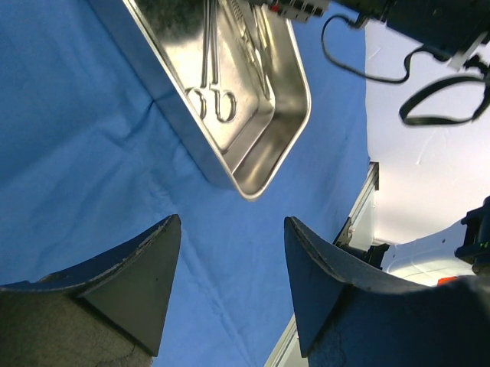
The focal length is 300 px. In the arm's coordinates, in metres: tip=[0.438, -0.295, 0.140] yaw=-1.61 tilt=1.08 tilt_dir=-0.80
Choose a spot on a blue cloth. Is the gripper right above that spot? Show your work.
Blue cloth: at (96, 167)
Where the gripper would land: (112, 190)
Error right in the image ≈ -0.012 m
Error up in the image ≈ 0.018 m
Image right, in the arm's axes = (cos(yaw), sin(yaw)) = (cos(-1.61), sin(-1.61)) = (-0.039, -0.999)
Image up, in the arm's axes = (-sin(yaw), cos(yaw)) = (0.999, -0.039)
Move = error right * image right + error up * image up = -0.012 * (-0.039, -0.999) + 0.018 * (0.999, -0.039) = (0.018, 0.011) m
New position = tip + move = (0.438, -0.295) + (0.018, 0.011) = (0.456, -0.284) m
Distance to move = sqrt(0.018^2 + 0.011^2) = 0.021 m
Lined up (within 0.02 m)? 0.021 >= 0.02, so no
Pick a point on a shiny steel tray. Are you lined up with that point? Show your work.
Shiny steel tray: at (242, 151)
Where the gripper would land: (112, 190)
Error right in the image ≈ 0.152 m
Error up in the image ≈ 0.020 m
Image right, in the arm's axes = (cos(yaw), sin(yaw)) = (cos(-1.61), sin(-1.61)) = (-0.039, -0.999)
Image up, in the arm's axes = (-sin(yaw), cos(yaw)) = (0.999, -0.039)
Move = error right * image right + error up * image up = 0.152 * (-0.039, -0.999) + 0.020 * (0.999, -0.039) = (0.014, -0.153) m
New position = tip + move = (0.438, -0.295) + (0.014, -0.153) = (0.452, -0.448) m
Distance to move = sqrt(0.014^2 + (-0.153)^2) = 0.154 m
Lined up (within 0.02 m)? 0.154 >= 0.02, so no
